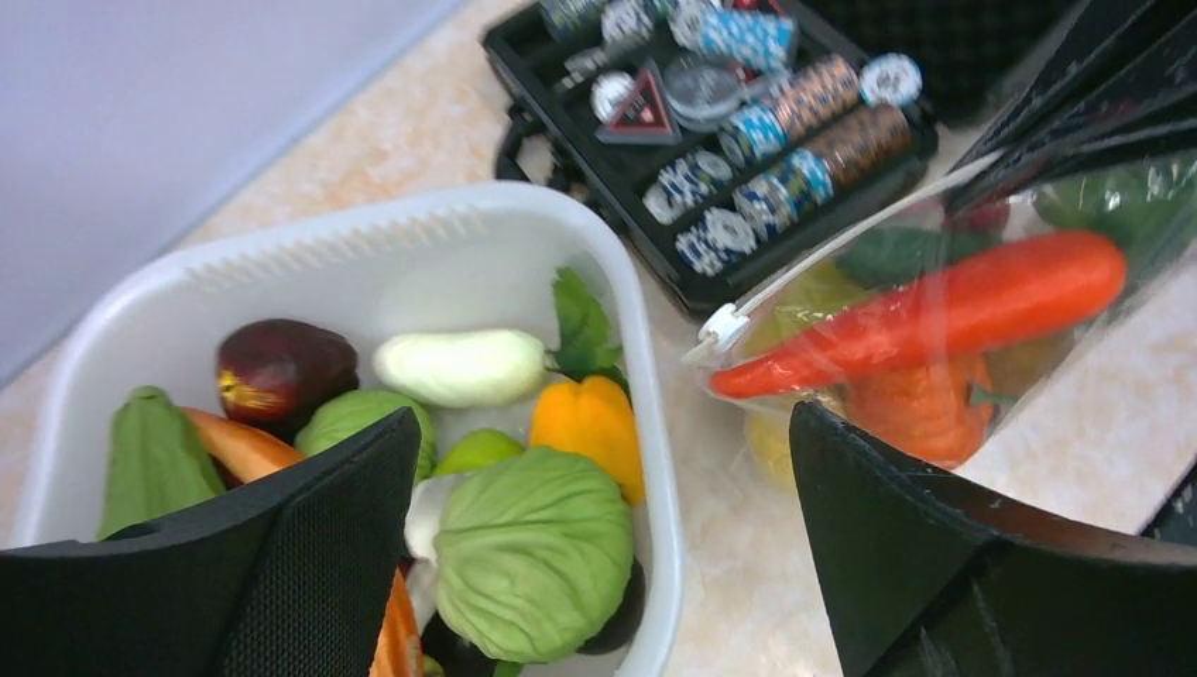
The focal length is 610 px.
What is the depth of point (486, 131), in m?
0.555
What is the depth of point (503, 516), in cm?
27.3
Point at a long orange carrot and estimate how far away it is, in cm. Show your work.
Pixel: (1028, 288)
Opposite edges: (907, 287), (929, 362)
Size in pixels = sqrt((929 - 907)^2 + (362 - 287)^2) = 78 px
Actual size ≈ 2.9 cm
Depth = focal length * actual size / size in pixels = 610 * 2.9 / 78 = 22.7 cm
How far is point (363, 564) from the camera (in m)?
0.111
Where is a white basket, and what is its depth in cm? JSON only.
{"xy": [434, 261], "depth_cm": 37.8}
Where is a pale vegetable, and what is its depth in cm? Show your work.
Pixel: (463, 370)
Opposite edges: (378, 373), (545, 365)
Size in pixels = sqrt((545 - 378)^2 + (373 - 365)^2) = 167 px
Actual size ≈ 11.8 cm
Depth = focal length * actual size / size in pixels = 610 * 11.8 / 167 = 43.1 cm
